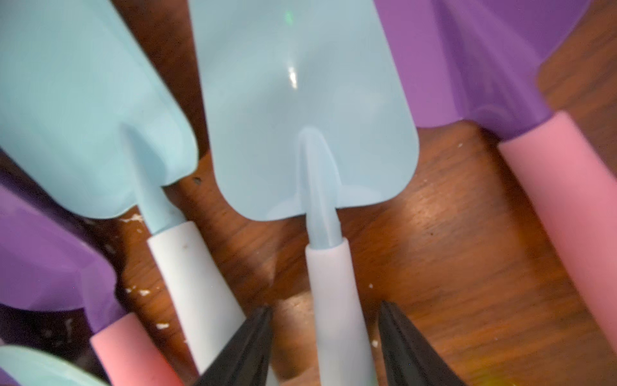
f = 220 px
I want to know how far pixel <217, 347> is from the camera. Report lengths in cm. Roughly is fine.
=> 8 cm
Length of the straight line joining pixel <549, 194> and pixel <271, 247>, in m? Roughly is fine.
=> 0.11 m
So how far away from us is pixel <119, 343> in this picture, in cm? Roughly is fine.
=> 10 cm
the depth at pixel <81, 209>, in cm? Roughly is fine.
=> 10 cm
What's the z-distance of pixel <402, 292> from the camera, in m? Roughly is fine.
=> 0.10 m
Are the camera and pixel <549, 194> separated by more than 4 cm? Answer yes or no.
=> yes
